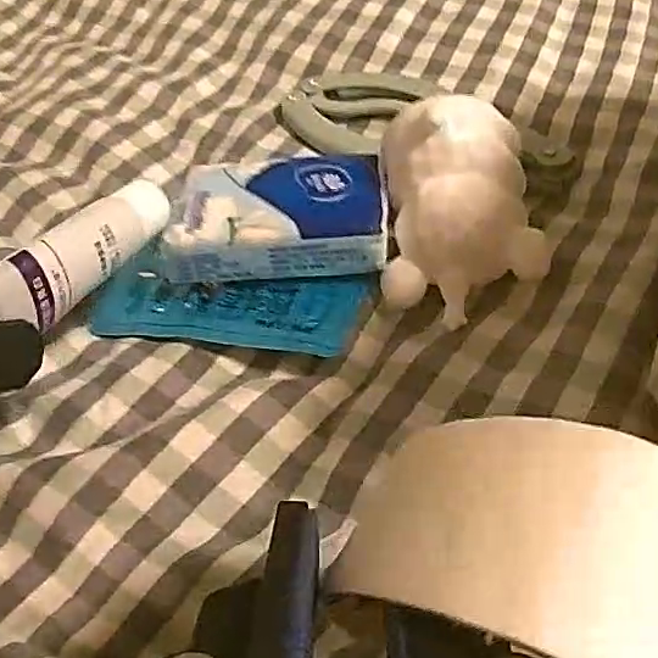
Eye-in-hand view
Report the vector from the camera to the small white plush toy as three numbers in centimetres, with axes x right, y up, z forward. [3.4, 5.4, 23.8]
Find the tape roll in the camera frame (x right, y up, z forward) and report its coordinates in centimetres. [3.2, -2.7, 8.7]
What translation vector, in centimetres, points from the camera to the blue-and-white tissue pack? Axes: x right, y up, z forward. [-2.1, 3.8, 24.1]
